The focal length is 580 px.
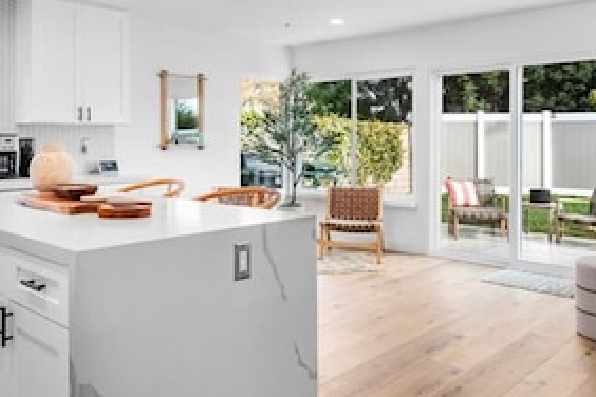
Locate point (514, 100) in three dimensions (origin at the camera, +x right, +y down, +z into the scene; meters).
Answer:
(2.10, -0.98, 5.73)

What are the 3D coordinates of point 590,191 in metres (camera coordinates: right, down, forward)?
(2.64, -0.10, 5.45)

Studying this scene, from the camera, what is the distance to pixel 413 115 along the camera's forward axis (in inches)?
256

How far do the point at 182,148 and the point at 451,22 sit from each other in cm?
314

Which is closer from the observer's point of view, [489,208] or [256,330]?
[256,330]

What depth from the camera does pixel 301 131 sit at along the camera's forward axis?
7.06 meters

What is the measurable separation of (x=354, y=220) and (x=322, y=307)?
2.05 meters

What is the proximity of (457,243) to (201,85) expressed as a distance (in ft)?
10.8

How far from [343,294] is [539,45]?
2.98 metres

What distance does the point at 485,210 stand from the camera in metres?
6.19

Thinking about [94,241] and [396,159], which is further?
[396,159]

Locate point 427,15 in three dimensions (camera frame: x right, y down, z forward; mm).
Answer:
(1268, -1816, 5641)

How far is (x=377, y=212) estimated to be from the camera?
6326 mm

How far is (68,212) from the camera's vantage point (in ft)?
7.61

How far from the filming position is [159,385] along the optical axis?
1796 mm

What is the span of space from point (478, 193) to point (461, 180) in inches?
9.2

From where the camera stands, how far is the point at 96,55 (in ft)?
16.7

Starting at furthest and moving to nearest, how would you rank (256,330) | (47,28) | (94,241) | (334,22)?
(334,22)
(47,28)
(256,330)
(94,241)

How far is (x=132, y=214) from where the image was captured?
218 centimetres

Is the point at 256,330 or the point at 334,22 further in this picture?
the point at 334,22

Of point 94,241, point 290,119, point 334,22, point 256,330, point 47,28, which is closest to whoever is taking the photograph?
point 94,241

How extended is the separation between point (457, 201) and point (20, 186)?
4322 millimetres

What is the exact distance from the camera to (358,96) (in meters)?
7.07
